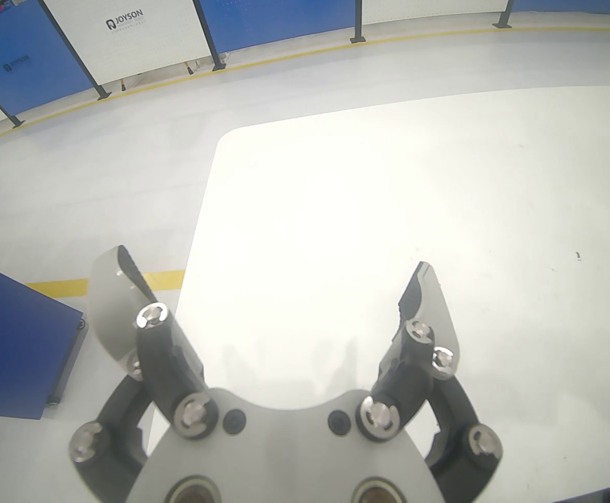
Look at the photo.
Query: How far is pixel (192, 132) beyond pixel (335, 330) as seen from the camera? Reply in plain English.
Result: 5.6 ft.
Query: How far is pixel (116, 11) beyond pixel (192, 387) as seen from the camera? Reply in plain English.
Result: 6.7 ft.
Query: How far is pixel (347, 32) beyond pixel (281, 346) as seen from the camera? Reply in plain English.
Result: 7.5 ft.
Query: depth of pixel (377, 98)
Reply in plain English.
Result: It's 6.1 ft away.
